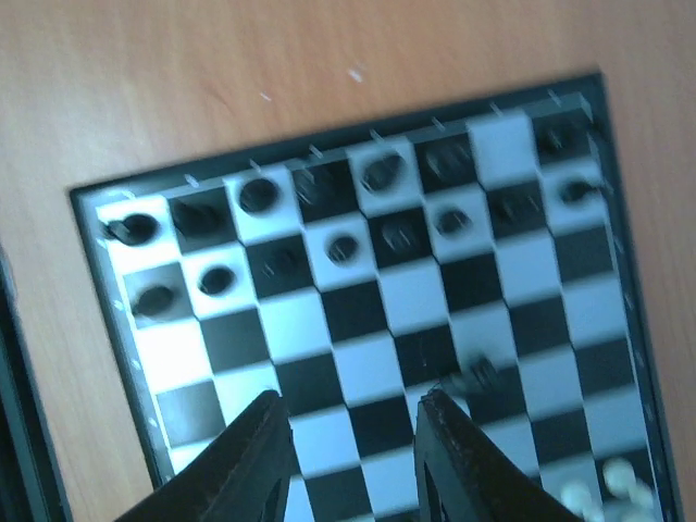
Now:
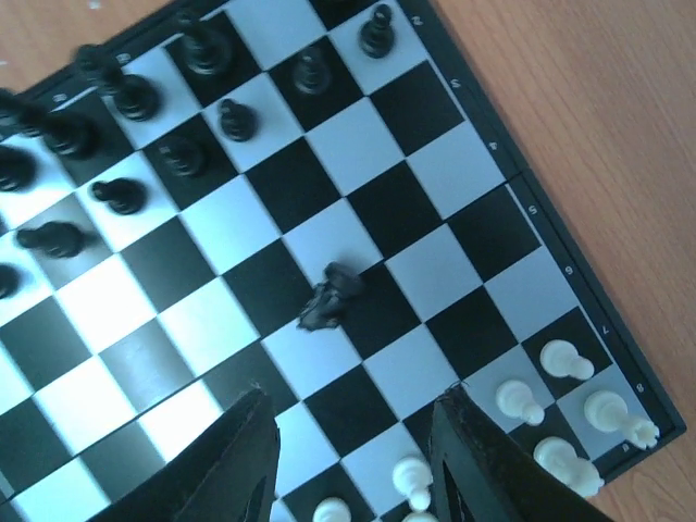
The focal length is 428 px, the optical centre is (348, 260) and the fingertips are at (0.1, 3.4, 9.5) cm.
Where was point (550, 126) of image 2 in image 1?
[669, 294]
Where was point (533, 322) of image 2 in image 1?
[608, 445]
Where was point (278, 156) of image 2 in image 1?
[470, 260]
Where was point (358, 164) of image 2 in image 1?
[526, 287]
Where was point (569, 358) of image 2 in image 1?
[627, 479]
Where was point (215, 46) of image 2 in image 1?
[457, 159]
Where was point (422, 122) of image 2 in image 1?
[584, 270]
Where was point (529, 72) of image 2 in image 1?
[668, 247]
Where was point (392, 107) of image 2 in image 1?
[566, 250]
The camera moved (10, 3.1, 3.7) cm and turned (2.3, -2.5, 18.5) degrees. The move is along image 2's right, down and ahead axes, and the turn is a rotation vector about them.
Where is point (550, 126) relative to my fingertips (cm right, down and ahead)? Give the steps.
In image 1: (669, 294)
Lens distortion: small
Corrected for the turn = (669, 294) rotated by (-2.3, 2.5, -18.5) degrees = (695, 202)
Shift in x = 695 - 550 = 145 px
Pixels from centre = 695 - 348 = 347 px
Depth = (focal length × move right - pixels from centre × move ahead) / shift = (428 × 10 - 347 × 3.7) / 145 = (4280 - 1283.9) / 145 = 2996.1 / 145 = 20.7 cm
Right of the camera = (x - centre x) × depth / focal length = (550 - 348) × 20.7 / 428 = 9.8 cm
Down from the camera = (y - centre y) × depth / focal length = (126 - 260) × 20.7 / 428 = -6.5 cm
Offset = (right, down, depth) - fingertips = (9.8, -6.5, 20.7) - (0.1, 3.4, 9.5) = (9.7, -9.9, 11.2) cm
If I closed now, would that point be between the fingertips? no
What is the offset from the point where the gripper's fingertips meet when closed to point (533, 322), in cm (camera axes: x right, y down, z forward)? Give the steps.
In image 1: (608, 445)
Lens distortion: small
Corrected for the turn = (608, 445) rotated by (-2.3, 2.5, -18.5) degrees = (689, 371)
Shift in x = 689 - 533 = 156 px
Pixels from centre = 689 - 348 = 341 px
Depth = (focal length × move right - pixels from centre × move ahead) / shift = (428 × 10 - 341 × 3.7) / 156 = (4280 - 1261.7) / 156 = 3018.3 / 156 = 19.3 cm
Right of the camera = (x - centre x) × depth / focal length = (533 - 348) × 19.3 / 428 = 8.3 cm
Down from the camera = (y - centre y) × depth / focal length = (322 - 260) × 19.3 / 428 = 2.8 cm
Offset = (right, down, depth) - fingertips = (8.3, 2.8, 19.3) - (0.1, 3.4, 9.5) = (8.2, -0.6, 9.8) cm
If I closed now, would that point be between the fingertips? no
